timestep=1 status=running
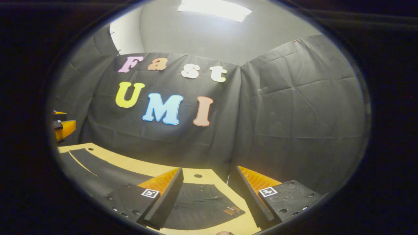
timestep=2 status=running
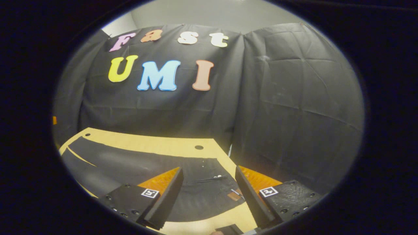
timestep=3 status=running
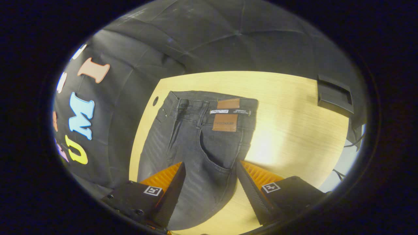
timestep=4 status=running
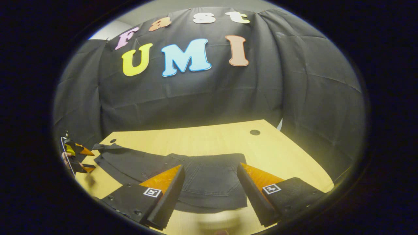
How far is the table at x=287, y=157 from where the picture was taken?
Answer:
27.0 centimeters
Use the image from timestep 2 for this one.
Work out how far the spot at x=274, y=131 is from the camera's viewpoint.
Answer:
42.5 centimeters
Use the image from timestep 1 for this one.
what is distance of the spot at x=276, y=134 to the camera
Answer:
41.9 centimeters
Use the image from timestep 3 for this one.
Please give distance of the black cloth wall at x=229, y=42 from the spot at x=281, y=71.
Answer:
28.8 centimeters
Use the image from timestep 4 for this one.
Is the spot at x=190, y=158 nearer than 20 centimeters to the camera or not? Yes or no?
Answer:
No
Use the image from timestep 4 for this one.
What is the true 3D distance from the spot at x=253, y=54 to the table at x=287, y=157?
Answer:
73.4 centimeters
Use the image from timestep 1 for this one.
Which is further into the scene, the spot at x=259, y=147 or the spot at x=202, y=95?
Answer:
The spot at x=202, y=95
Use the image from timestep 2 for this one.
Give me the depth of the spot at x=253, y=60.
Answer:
52.6 centimeters
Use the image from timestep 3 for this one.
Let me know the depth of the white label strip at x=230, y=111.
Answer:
15.1 centimeters
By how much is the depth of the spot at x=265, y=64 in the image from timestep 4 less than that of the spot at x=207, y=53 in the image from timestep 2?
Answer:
11.7 centimeters
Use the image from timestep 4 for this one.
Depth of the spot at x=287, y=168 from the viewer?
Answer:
22.4 centimeters
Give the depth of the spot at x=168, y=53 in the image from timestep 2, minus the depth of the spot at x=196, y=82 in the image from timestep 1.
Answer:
-21.5 centimeters
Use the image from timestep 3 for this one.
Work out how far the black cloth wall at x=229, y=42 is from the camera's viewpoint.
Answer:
32.5 centimeters
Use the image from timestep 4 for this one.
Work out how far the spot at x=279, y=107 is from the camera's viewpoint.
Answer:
66.1 centimeters
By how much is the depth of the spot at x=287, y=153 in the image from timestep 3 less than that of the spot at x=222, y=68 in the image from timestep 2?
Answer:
61.3 centimeters
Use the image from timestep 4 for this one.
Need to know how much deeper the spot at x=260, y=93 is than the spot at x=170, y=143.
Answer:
22.7 centimeters
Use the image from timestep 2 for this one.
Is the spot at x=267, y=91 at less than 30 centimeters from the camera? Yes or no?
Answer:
No
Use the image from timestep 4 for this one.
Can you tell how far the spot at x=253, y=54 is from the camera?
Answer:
55.4 centimeters
